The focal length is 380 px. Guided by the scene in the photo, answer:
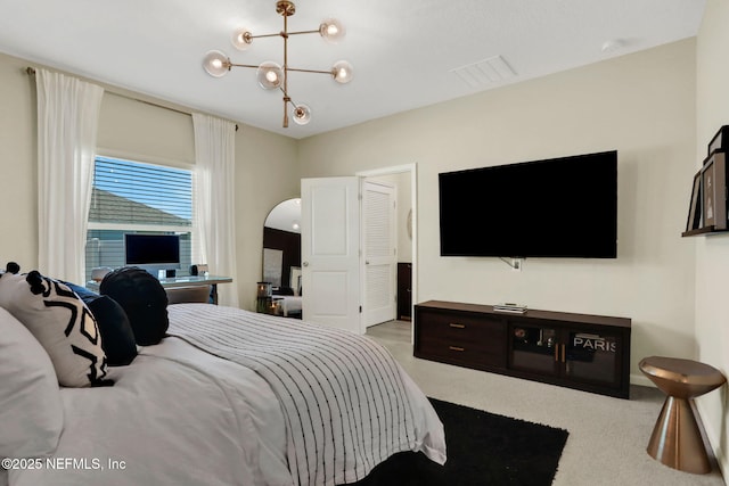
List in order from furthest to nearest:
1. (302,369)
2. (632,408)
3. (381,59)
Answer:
(381,59) → (632,408) → (302,369)

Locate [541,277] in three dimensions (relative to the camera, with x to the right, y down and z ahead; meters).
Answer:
(1.65, 0.32, 3.58)

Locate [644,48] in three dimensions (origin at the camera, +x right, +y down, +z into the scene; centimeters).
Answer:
(223, -155, 306)

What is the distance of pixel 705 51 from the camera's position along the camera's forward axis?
2.55 metres

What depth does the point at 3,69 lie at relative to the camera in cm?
313

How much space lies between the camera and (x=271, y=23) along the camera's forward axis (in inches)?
107

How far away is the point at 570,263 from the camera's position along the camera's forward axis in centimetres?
343

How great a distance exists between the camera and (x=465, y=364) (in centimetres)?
355

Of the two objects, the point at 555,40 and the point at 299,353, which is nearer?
the point at 299,353

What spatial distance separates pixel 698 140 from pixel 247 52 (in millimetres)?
3502

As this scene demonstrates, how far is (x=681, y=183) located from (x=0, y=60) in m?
5.46

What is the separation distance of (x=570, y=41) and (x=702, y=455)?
2.82m

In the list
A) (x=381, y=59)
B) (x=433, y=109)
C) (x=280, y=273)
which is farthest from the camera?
(x=280, y=273)

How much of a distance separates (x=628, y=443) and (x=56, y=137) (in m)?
4.80

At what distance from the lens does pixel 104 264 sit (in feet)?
12.4

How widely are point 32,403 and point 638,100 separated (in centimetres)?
404

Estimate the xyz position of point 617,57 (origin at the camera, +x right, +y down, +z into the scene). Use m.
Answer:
(2.11, -1.54, 3.19)

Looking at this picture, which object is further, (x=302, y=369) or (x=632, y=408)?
(x=632, y=408)

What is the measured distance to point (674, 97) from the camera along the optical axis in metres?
2.96

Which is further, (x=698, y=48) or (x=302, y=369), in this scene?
(x=698, y=48)

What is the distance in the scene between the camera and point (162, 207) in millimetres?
4238

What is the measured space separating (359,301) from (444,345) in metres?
1.44

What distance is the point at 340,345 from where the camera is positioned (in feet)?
5.62
